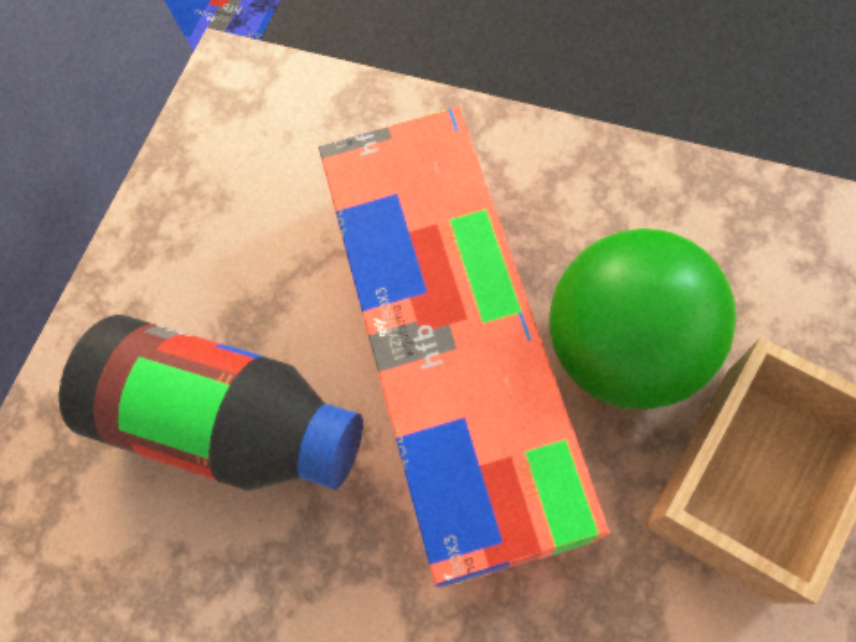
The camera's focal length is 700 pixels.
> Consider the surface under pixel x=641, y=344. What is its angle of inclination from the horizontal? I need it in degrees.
~37°
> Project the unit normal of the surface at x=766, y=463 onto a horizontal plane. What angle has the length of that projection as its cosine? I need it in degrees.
~90°
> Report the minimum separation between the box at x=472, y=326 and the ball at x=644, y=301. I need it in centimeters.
~0.5 cm
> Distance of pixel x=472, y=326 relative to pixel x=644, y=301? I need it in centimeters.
~6.4 cm
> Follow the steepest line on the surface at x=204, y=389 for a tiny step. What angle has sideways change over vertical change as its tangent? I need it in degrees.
~84°
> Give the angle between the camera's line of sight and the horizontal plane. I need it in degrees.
~67°
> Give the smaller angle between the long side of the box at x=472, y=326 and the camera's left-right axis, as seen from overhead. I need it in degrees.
~75°
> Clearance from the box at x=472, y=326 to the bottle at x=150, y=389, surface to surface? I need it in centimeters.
~1.2 cm
